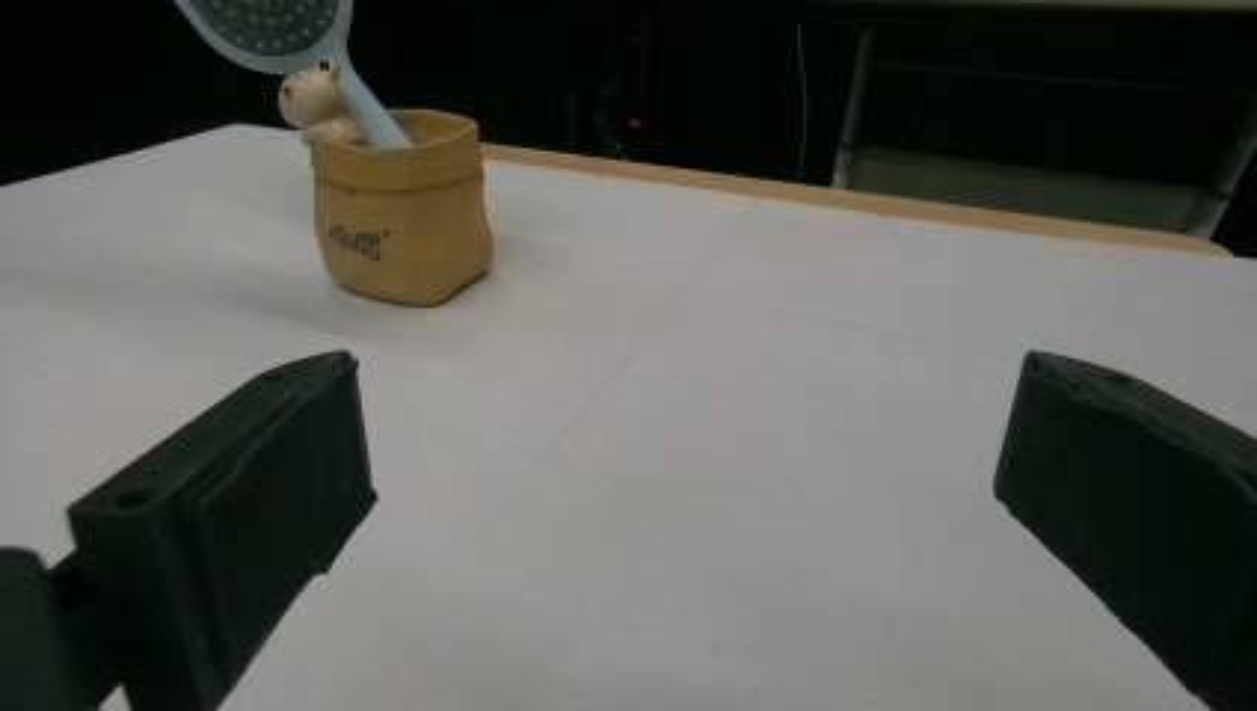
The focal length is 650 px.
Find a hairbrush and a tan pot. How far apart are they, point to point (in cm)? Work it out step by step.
Hairbrush: at (274, 37), depth ≈ 28.2 cm
Tan pot: at (398, 197), depth ≈ 28.0 cm
Difference across the image ≈ 9.1 cm
Depth difference = 28.2 - 28.0 = 0.2 cm
Distance = √(difference across the image² + depth difference²) = √(9.1² + 0.2²) = 9.1 cm
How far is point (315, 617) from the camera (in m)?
0.169
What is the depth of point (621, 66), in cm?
197.7
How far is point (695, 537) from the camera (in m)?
0.191
